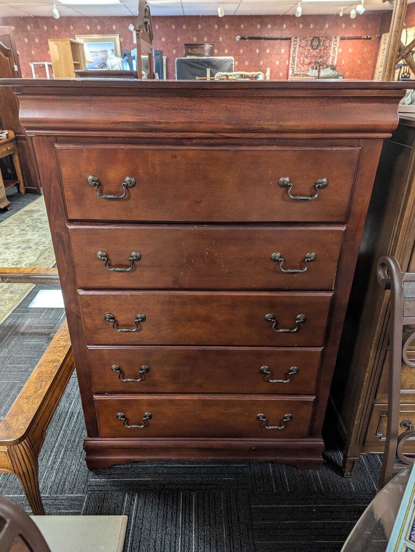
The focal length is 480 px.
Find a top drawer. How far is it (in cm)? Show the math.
Location: (208, 184)
Opposite edges: (62, 181), (351, 184)
Apparent size = √((351 − 62)² + (184 − 181)²) = 289 px
Real size ≈ 76.6 cm
Distance = focal length × real size ÷ apparent size = 480 × 76.6 ÷ 289 = 127.2 cm
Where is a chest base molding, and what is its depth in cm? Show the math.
Location: (203, 451)
Opposite edges: (84, 449), (322, 451)
Apparent size = √((322 − 84)² + (451 − 449)²) = 238 px
Real size ≈ 82.5 cm
Distance = focal length × real size ÷ apparent size = 480 × 82.5 ÷ 238 = 166.4 cm
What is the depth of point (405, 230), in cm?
132.8
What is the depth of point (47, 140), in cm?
124.9
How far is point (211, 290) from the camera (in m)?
1.41
